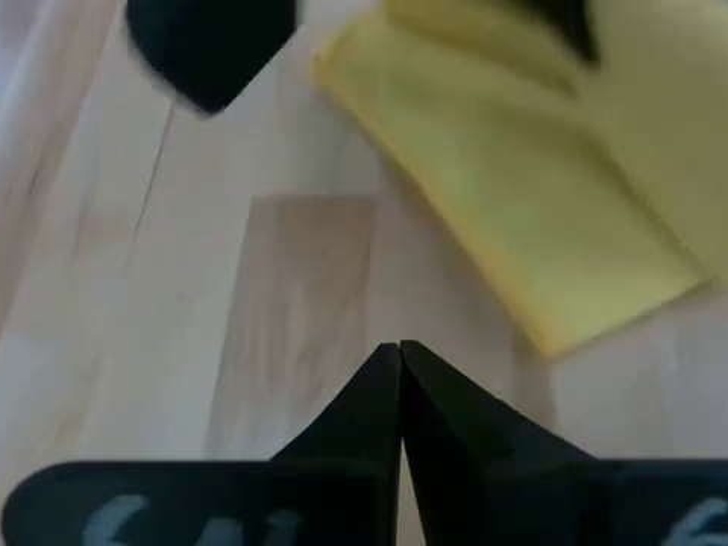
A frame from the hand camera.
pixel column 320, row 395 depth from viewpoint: 14.8 centimeters
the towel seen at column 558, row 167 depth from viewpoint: 15.2 centimeters
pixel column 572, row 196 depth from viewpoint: 14.8 centimeters
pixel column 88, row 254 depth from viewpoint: 18.0 centimeters
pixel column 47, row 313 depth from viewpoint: 17.3 centimeters
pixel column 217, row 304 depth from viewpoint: 16.4 centimeters
